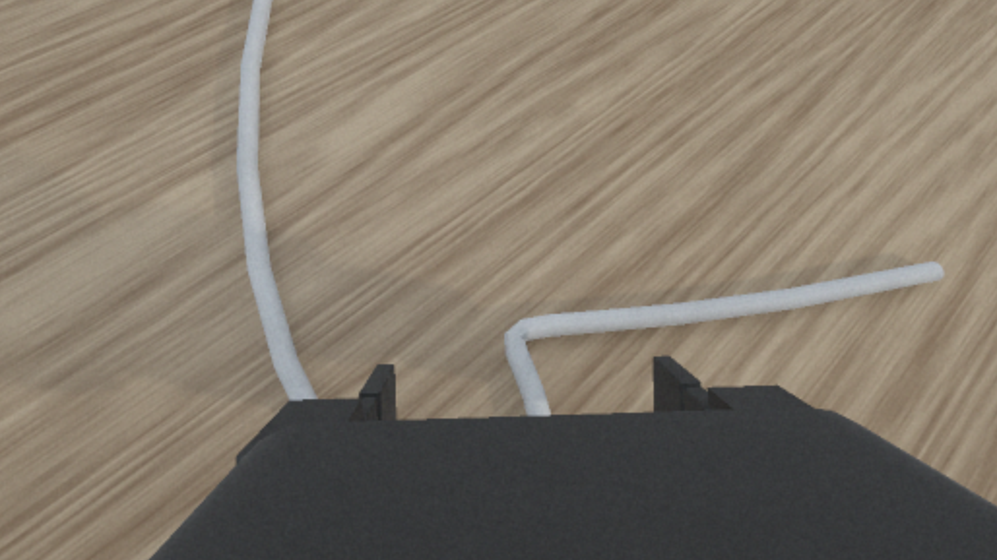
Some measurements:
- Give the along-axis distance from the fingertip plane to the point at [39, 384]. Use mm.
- 12 millimeters
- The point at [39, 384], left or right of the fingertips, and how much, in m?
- Left 0.136 meters
